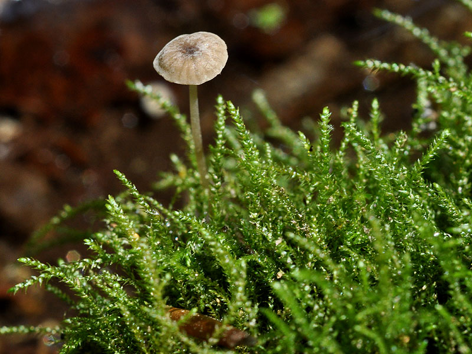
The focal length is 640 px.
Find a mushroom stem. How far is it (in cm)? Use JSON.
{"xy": [197, 134], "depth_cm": 10.0}
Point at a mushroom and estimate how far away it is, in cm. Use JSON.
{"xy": [193, 73], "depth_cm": 8.9}
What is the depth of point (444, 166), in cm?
10.4
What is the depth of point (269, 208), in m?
0.090
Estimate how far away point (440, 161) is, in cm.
10.5
